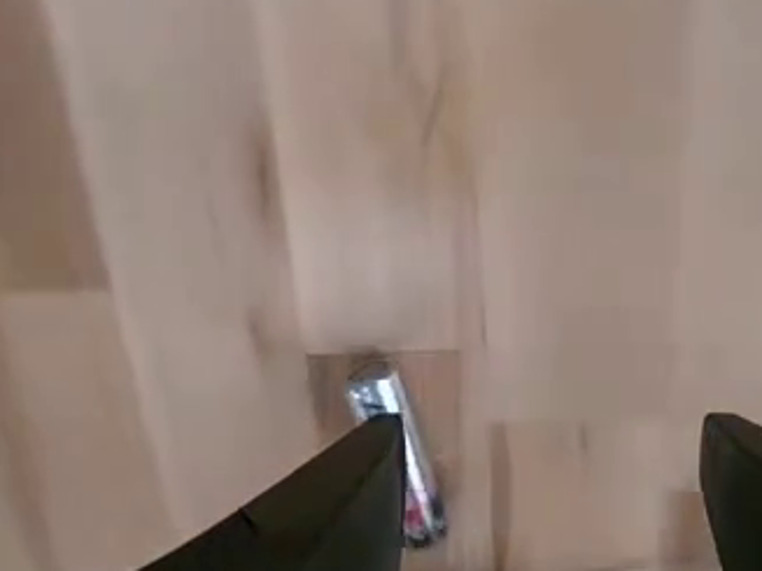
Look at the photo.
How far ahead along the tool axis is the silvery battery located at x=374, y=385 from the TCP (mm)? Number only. 69
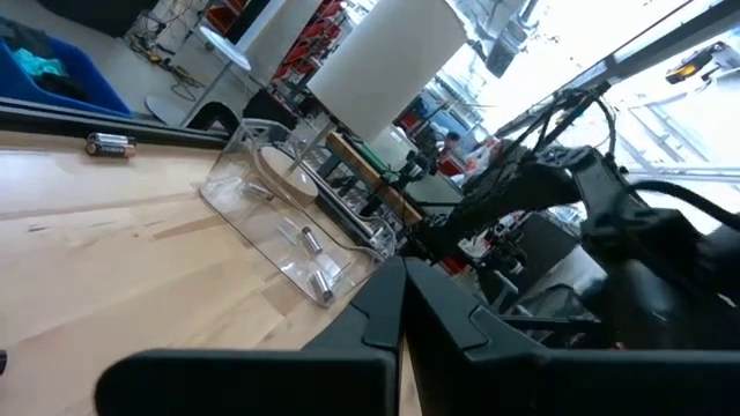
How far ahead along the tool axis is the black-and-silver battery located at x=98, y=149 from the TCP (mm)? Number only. 274
